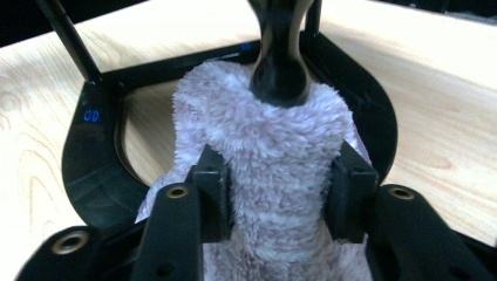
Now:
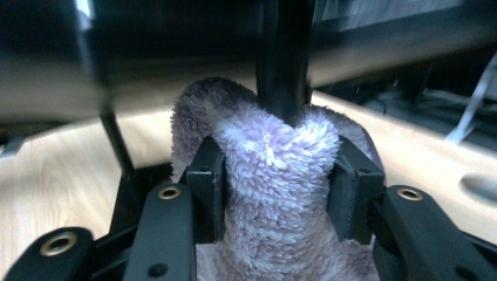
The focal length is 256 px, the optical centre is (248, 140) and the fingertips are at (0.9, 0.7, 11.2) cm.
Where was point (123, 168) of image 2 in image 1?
[85, 71]
